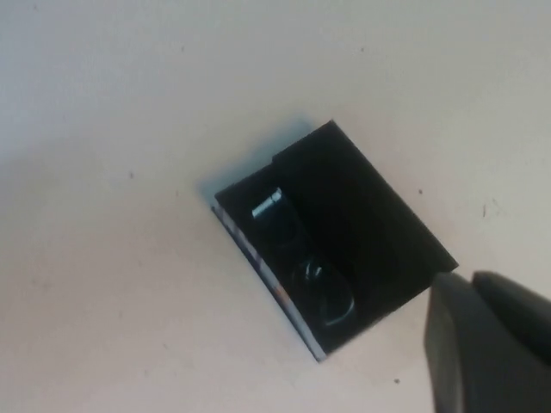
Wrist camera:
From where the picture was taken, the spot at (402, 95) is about 20.8 inches away.
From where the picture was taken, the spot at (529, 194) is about 19.5 inches away.
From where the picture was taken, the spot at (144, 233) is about 17.8 inches away.
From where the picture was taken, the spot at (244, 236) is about 16.9 inches away.
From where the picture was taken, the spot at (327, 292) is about 15.8 inches away.
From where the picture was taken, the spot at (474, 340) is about 3.3 inches away.
